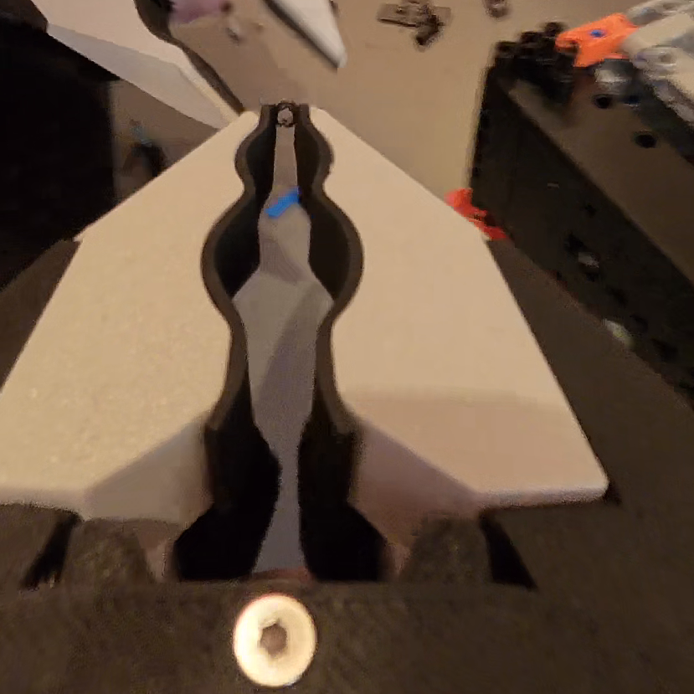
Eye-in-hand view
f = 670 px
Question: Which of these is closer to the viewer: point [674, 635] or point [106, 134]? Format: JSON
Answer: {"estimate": "point [674, 635]"}

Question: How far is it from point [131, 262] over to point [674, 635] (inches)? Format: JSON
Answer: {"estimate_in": 2.7}

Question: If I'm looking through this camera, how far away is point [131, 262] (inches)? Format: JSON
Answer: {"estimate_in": 3.5}

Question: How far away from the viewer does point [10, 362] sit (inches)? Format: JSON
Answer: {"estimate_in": 3.0}

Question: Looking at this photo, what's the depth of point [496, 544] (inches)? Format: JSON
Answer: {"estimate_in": 2.7}

